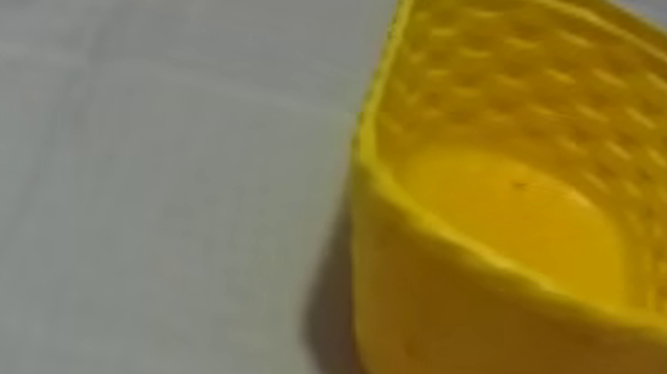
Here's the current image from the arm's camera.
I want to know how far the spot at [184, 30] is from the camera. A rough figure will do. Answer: 481 mm
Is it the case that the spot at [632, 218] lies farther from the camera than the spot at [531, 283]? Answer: Yes
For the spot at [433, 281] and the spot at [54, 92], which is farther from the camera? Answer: The spot at [54, 92]
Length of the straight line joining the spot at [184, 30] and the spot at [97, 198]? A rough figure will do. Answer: 149 mm
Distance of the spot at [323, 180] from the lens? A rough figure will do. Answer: 413 mm
